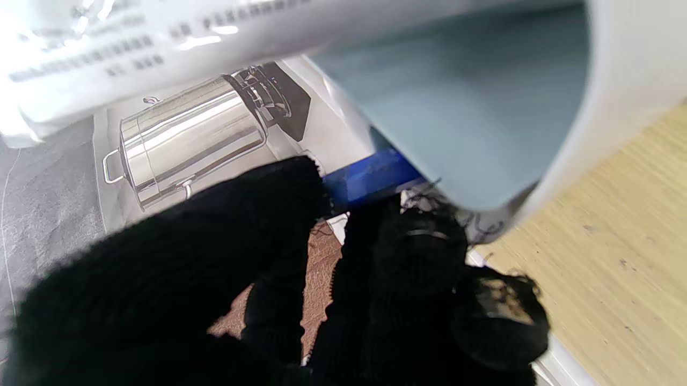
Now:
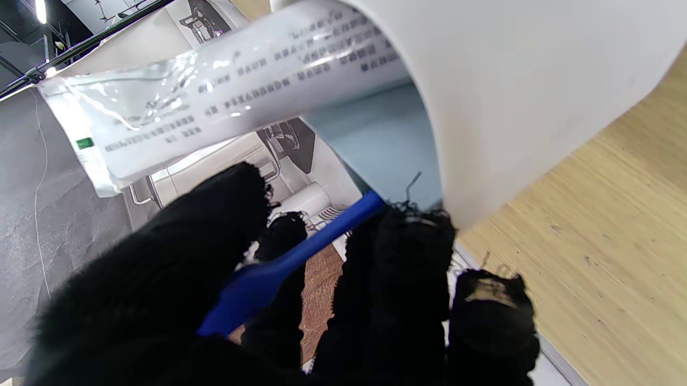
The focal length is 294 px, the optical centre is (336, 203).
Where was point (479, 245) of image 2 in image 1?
[491, 244]
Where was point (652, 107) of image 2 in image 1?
out of view
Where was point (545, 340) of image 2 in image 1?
[557, 342]
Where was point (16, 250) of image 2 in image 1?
out of view
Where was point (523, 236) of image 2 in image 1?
[547, 235]
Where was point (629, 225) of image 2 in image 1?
[684, 228]
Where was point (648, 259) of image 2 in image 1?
out of view
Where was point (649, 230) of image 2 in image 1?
out of view
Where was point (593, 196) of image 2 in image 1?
[643, 194]
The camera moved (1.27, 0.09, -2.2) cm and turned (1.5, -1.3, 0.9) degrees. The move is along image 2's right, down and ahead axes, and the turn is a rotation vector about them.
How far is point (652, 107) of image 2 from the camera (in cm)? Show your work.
Match in image 1: out of view, so can't triangulate
Estimated depth: about 11.4 cm
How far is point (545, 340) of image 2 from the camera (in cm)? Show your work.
Match in image 1: (557, 342)
Lens distortion: small
Corrected for the turn = (557, 342) rotated by (-1.5, 1.3, -0.9) degrees = (573, 350)
Shift in x = 573 - 545 = 28 px
Pixels from centre = 573 - 336 = 237 px
Depth = (focal length * move right - pixels from centre * move ahead) / shift = (294 * 1.27 - 237 * (-2.2)) / 28 = (373.38 - (-521.4)) / 28 = 894.78 / 28 = 32.0 cm
